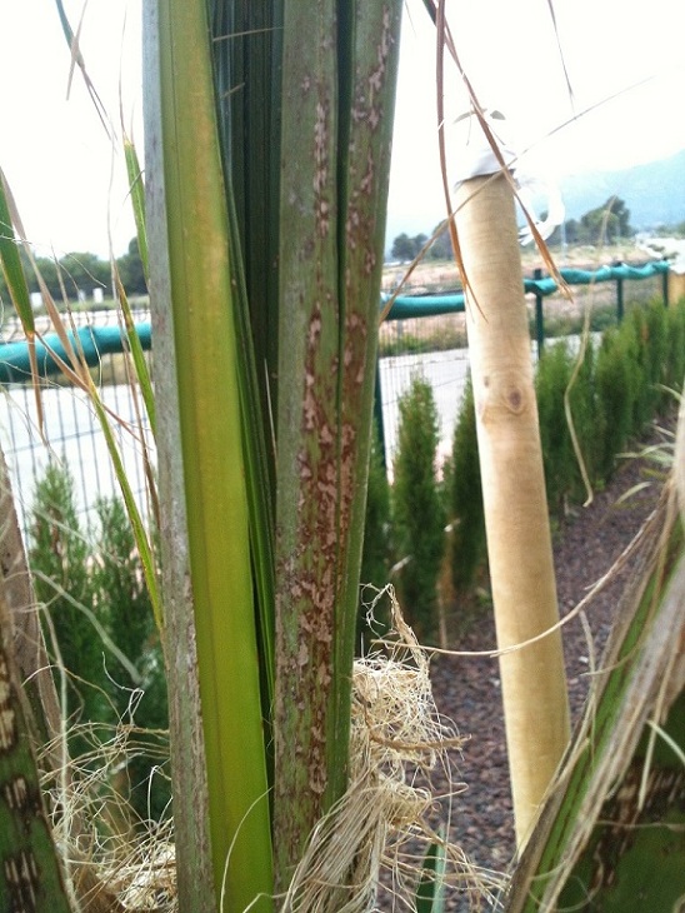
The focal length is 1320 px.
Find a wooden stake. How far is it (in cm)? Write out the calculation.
Location: (511, 490)
Opposite edges: (486, 180), (521, 846)
Apparent size = sqrt((521 - 486)**2 + (846 - 180)**2) = 667 px
Real size ~ 90.0 cm
Distance from the camera = focal length * real size / apparent size = 1320 * 90.0 / 667 = 178.1 cm
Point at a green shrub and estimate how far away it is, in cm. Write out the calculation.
Location: (116, 615)
Opposite edges: (54, 463), (154, 818)
Apparent size = sqrt((154 - 54)**2 + (818 - 463)**2) = 369 px
Real size ~ 75.6 cm
Distance from the camera = focal length * real size / apparent size = 1320 * 75.6 / 369 = 270.4 cm
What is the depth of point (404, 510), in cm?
400.5
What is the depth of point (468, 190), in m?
1.786
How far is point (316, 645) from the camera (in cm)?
123.3
